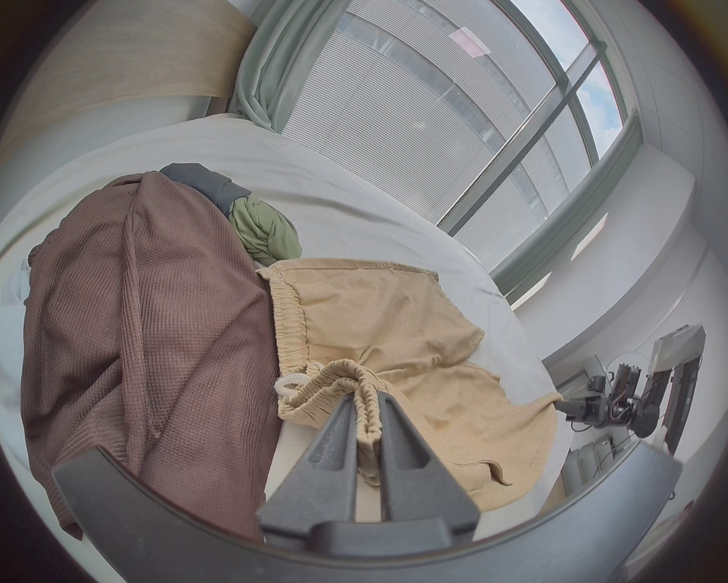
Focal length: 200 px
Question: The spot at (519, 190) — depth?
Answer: 115.2 cm

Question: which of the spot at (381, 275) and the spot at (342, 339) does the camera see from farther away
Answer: The spot at (381, 275)

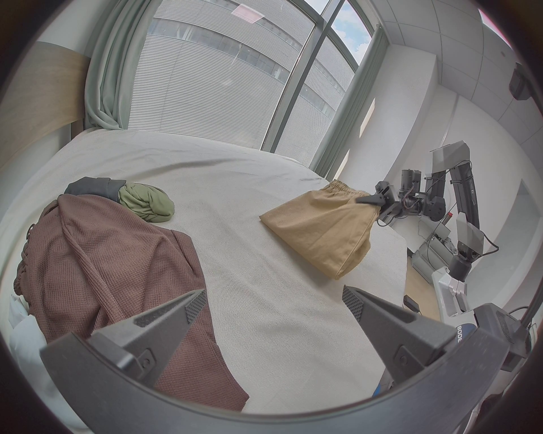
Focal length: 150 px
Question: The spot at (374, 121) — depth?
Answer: 154.5 cm

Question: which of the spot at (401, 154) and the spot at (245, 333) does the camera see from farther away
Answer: The spot at (401, 154)

